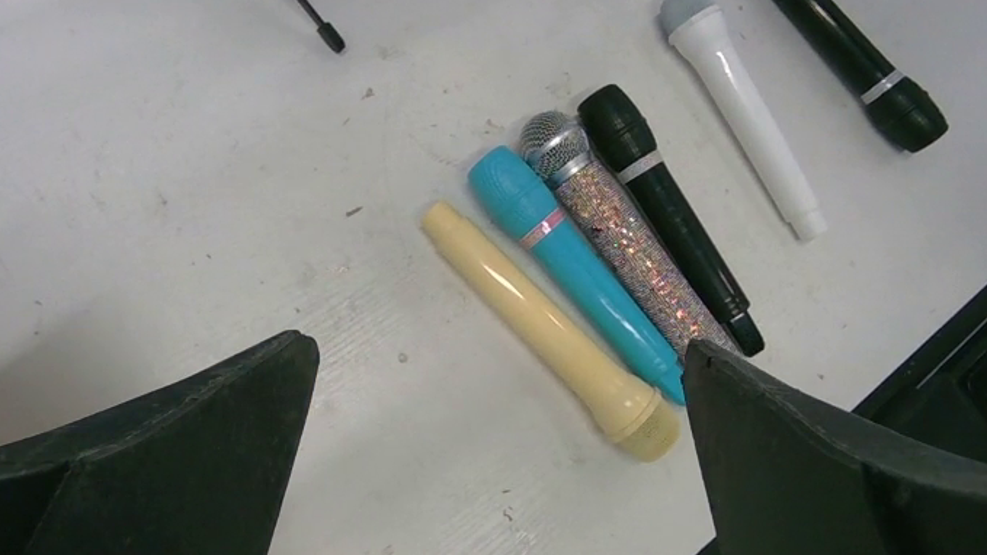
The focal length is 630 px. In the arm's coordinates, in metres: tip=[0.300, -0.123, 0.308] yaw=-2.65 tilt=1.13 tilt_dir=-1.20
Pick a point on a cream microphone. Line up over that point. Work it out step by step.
Cream microphone: at (631, 411)
Where the gripper would land: (404, 399)
Error right in the image ≈ 0.148 m
Error up in the image ≈ -0.008 m
Image right, in the arm's axes = (cos(yaw), sin(yaw)) = (cos(-2.65), sin(-2.65)) = (-0.882, -0.472)
Image up, in the arm's axes = (-sin(yaw), cos(yaw)) = (0.472, -0.882)
Move = error right × image right + error up × image up = 0.148 × (-0.882, -0.472) + (-0.008) × (0.472, -0.882) = (-0.134, -0.063) m
Target = tip + move = (0.300, -0.123) + (-0.134, -0.063) = (0.166, -0.186) m
Distance to move = √((-0.134)² + (-0.063)²) = 0.148 m
Lined up already (within 0.02 m)? 0.148 ≥ 0.02, so no
